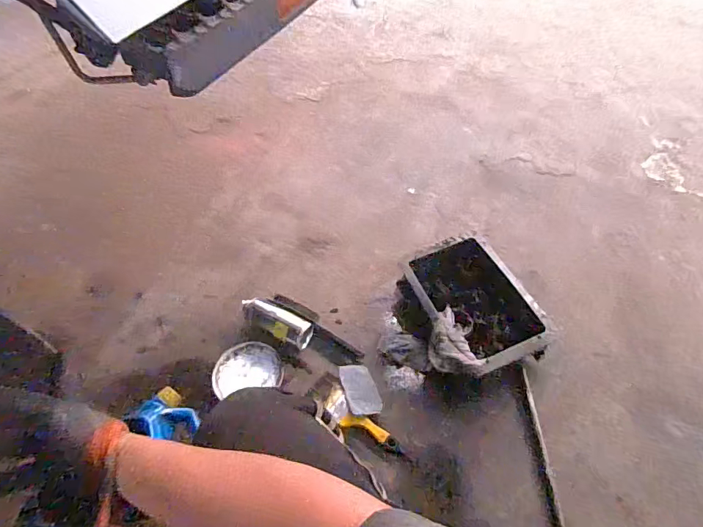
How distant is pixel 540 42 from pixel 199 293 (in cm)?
163.3

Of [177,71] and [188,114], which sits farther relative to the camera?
[188,114]

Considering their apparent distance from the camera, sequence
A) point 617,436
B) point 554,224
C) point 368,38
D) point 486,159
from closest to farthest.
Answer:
1. point 617,436
2. point 554,224
3. point 486,159
4. point 368,38

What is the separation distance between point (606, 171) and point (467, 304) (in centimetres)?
69.4

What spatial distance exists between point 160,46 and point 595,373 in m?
1.001

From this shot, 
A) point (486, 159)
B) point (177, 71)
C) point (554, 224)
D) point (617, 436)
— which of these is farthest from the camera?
point (486, 159)

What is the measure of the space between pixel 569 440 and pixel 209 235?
3.267 ft

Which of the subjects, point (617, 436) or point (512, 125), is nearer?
point (617, 436)

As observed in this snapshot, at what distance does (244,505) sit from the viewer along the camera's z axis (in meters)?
0.376

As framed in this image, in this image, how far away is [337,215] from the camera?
1.254 m

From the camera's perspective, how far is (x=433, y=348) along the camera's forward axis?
88.3 centimetres

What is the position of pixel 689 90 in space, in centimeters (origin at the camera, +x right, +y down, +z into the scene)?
(118.0, -60.4, 152.9)

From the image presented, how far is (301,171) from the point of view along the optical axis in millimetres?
1367

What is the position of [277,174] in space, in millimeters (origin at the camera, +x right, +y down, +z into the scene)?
(-229, -277, 1359)

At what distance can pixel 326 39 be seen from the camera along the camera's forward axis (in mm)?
1795

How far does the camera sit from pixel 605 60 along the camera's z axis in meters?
1.666

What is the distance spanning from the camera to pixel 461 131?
1.442 metres

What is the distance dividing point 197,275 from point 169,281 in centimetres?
6.7

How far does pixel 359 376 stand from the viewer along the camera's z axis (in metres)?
0.956

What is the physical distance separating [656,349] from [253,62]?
1697 millimetres

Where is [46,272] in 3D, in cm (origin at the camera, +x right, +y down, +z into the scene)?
(-79.6, 2.4, 114.3)

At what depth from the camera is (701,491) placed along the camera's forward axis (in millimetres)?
826

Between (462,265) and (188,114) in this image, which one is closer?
(462,265)
